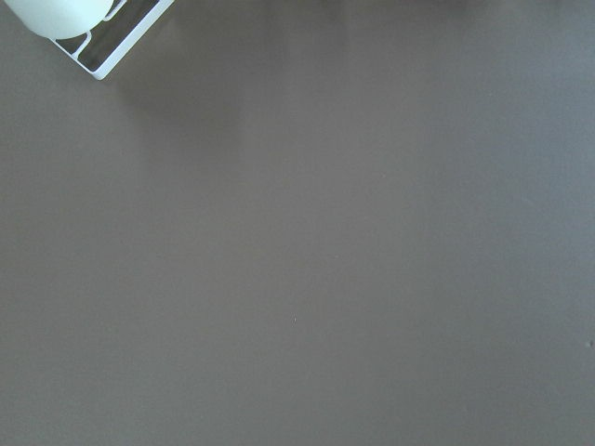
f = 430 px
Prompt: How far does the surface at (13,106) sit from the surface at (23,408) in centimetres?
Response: approximately 25.8 centimeters

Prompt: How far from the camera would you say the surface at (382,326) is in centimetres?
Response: approximately 36.7 centimeters

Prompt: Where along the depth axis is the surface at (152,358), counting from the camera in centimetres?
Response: approximately 36.4 centimeters

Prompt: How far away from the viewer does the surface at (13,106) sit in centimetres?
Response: approximately 37.2 centimeters

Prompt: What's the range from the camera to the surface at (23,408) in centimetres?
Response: approximately 36.2 centimeters

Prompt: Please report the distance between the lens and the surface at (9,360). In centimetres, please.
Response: approximately 36.3 centimeters

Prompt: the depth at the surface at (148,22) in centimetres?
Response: approximately 37.4 centimeters

